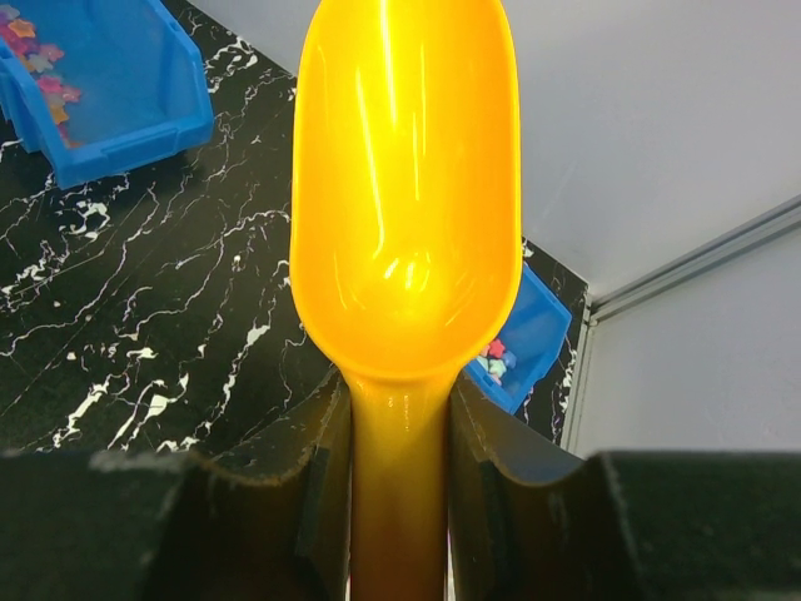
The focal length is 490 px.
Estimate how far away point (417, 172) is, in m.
0.12
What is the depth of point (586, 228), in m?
0.68
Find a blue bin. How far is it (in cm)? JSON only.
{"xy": [143, 112], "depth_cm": 52.4}
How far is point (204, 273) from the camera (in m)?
0.49
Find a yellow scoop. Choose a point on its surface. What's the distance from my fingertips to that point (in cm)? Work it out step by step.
Where the fingertips would meet: at (399, 369), depth ≈ 14.9 cm
Yellow scoop: at (404, 256), depth ≈ 12.0 cm
Forward = object depth - fingertip depth = 12.0 - 14.9 = -2.9 cm
Right of the fingertips ≈ 0.2 cm
Down from the fingertips ≈ -3.2 cm
Distance = sqrt(forward^2 + right^2 + down^2) = sqrt((-2.9)^2 + 0.2^2 + (-3.2)^2) = 4.3 cm
